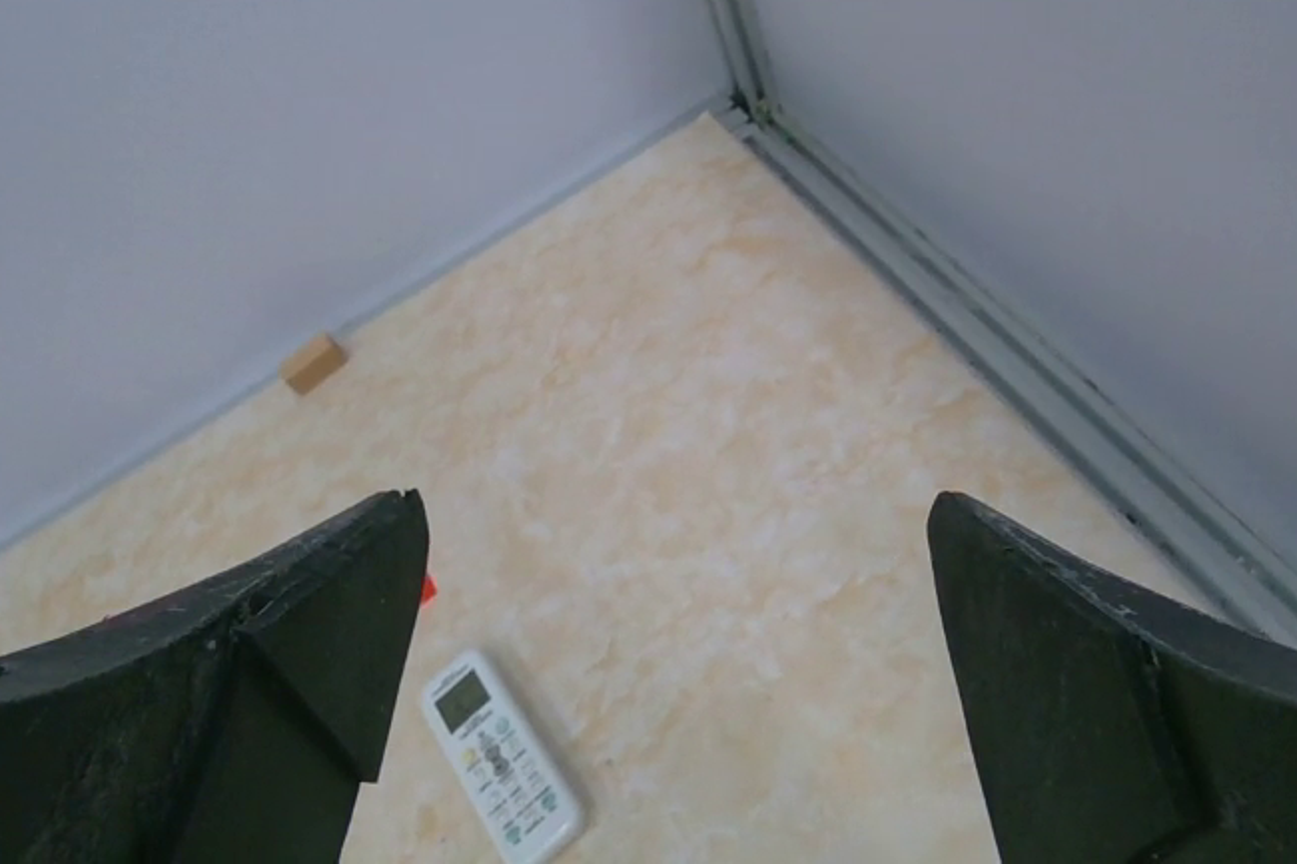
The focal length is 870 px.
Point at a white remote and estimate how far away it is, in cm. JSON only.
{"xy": [525, 803], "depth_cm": 48.2}
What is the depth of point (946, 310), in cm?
59.0
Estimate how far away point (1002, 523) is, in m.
0.123
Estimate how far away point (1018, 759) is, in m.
0.108
